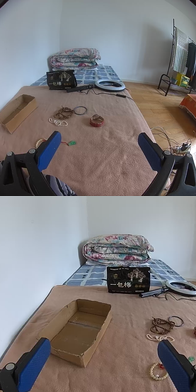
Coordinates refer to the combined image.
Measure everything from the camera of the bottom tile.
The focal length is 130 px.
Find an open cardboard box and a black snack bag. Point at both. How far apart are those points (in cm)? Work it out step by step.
Open cardboard box: at (79, 330), depth ≈ 46.1 cm
Black snack bag: at (128, 279), depth ≈ 67.9 cm
Difference in the image plane ≈ 31.6 cm
Depth difference = 67.9 - 46.1 = 21.8 cm
Straight-line distance = √(difference in the image plane² + depth difference²) = √(31.6² + 21.8²) = 38.4 cm
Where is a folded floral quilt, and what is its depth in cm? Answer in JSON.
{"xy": [117, 250], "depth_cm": 126.8}
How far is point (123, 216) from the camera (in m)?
1.454
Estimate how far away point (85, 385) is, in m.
0.283
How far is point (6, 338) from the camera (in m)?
0.383
